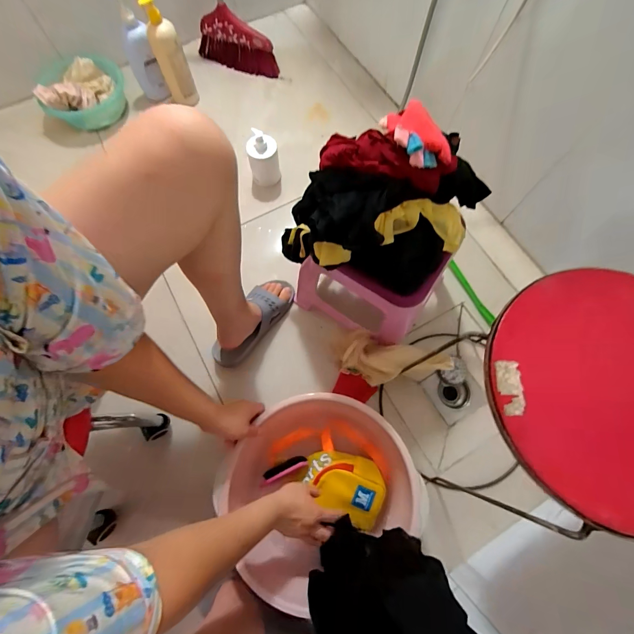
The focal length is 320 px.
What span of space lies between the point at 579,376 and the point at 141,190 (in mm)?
547

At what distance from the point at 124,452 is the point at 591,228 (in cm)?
117.0

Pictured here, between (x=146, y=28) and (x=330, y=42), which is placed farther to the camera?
(x=330, y=42)

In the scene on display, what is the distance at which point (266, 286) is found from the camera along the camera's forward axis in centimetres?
84.8

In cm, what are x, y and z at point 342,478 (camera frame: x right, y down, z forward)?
(5.3, 33.6, 66.4)

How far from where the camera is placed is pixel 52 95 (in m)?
0.949

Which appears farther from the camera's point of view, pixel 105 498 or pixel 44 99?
pixel 44 99

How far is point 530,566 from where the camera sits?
57.2cm

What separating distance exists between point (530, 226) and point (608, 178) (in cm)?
19.1

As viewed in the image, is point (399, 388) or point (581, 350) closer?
point (581, 350)

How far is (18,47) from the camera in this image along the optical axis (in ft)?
3.393

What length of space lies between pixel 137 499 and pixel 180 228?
25.31 inches

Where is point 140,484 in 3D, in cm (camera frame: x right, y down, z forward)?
(-40.3, 38.3, 73.1)

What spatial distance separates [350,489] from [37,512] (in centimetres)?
50.9

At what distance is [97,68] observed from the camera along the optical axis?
3.428ft

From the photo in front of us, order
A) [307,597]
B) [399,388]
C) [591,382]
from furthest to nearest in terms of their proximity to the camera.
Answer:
1. [399,388]
2. [307,597]
3. [591,382]

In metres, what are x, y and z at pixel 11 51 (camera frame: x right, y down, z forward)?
(-0.995, -0.863, 1.041)

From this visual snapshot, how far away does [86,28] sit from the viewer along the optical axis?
96.5 centimetres

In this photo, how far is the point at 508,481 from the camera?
706 millimetres

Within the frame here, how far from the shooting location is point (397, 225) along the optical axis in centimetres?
51.1

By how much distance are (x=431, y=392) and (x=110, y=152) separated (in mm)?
775

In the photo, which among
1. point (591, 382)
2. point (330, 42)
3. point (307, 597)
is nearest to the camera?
point (591, 382)

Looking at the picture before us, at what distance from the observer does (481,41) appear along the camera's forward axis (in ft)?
2.841
